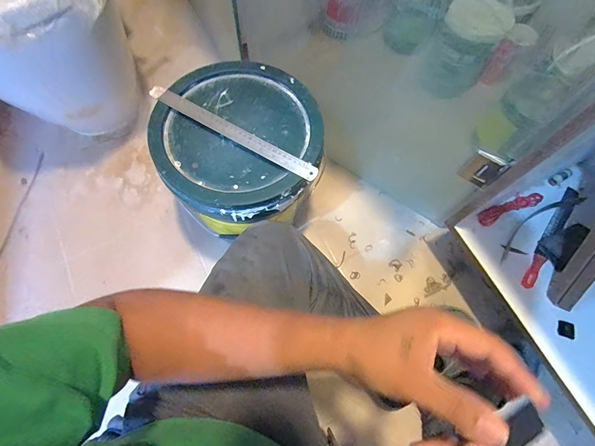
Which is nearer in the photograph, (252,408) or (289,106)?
(252,408)

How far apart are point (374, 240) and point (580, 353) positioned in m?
0.46

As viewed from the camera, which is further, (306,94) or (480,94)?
(480,94)

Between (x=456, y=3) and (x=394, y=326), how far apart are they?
0.99m

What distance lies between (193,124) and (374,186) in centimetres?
53.1

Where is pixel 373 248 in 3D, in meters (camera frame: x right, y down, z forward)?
(0.202, 0.067, 0.851)

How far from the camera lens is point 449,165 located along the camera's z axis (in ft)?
2.96

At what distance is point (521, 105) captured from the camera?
843 millimetres

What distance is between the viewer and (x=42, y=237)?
867 mm

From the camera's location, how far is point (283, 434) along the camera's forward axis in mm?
410

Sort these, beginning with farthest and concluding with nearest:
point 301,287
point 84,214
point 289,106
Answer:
1. point 84,214
2. point 289,106
3. point 301,287

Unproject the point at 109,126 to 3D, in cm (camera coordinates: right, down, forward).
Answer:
(-54.0, -27.6, 91.7)

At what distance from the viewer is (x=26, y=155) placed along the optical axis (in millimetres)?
933

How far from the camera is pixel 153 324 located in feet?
0.97

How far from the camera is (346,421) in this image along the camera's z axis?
2.213 feet

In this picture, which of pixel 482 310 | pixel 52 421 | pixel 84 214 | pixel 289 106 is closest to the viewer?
pixel 52 421

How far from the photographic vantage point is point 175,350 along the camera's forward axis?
0.940 feet

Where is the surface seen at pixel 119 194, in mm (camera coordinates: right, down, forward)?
(-491, -79, 883)

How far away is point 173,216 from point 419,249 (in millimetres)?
665

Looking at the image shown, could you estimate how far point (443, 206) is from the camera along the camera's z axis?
87.6 centimetres

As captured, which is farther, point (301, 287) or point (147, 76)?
point (147, 76)

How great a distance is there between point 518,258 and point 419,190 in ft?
1.01

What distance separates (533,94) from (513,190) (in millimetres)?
328
